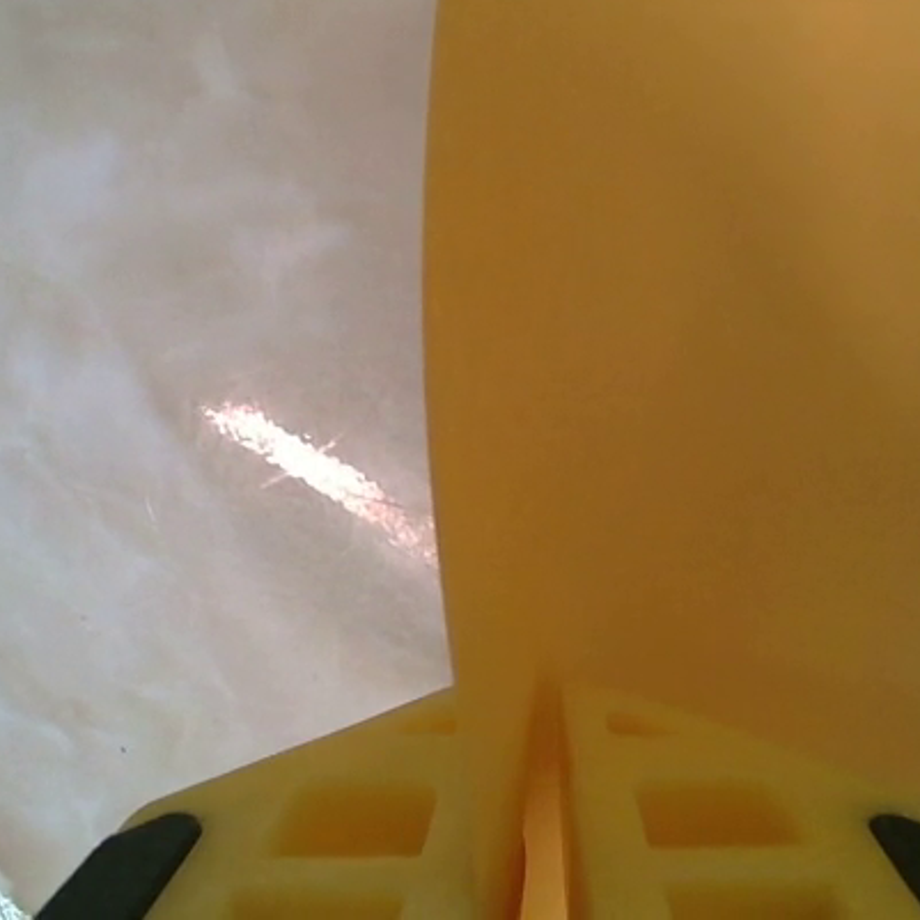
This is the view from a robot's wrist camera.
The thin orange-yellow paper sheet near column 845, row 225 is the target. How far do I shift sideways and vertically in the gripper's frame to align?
right: 29 mm and up: 48 mm

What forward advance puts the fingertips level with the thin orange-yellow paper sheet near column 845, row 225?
approximately 15 mm

